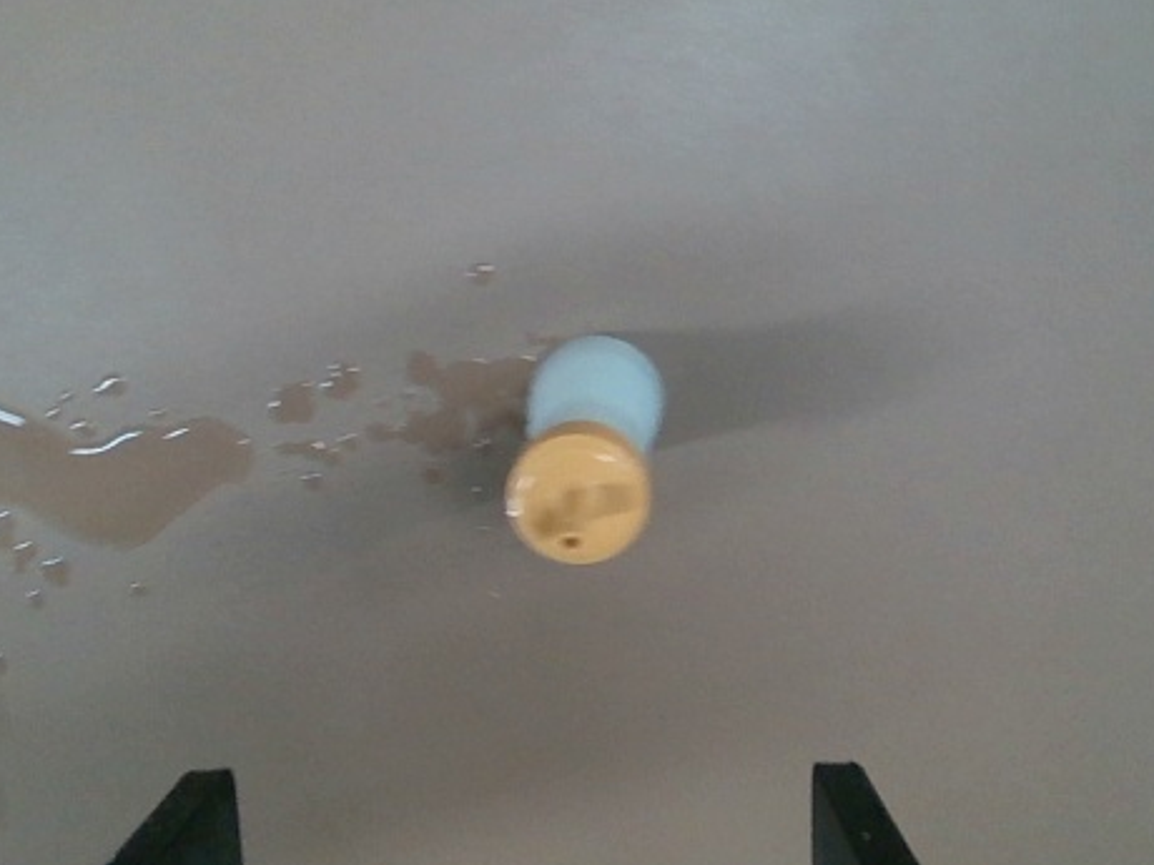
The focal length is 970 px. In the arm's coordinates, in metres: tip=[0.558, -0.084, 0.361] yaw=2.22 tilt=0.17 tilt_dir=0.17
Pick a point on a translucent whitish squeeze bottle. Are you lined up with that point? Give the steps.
Translucent whitish squeeze bottle: at (578, 497)
Going straight down, the gripper lands at: (602, 429)
Error right in the image ≈ -0.009 m
Error up in the image ≈ -0.023 m
Image right, in the arm's axes = (cos(yaw), sin(yaw)) = (cos(2.22), sin(2.22)) = (-0.605, 0.797)
Image up, in the arm's axes = (-sin(yaw), cos(yaw)) = (-0.797, -0.605)
Move = error right × image right + error up × image up = -0.009 × (-0.605, 0.797) + (-0.023) × (-0.797, -0.605) = (0.024, 0.007) m
New position = tip + move = (0.558, -0.084) + (0.024, 0.007) = (0.582, -0.077) m
Distance to move = √(0.024² + 0.007²) = 0.025 m
Lined up (within 0.02 m)? 0.025 ≥ 0.02, so no
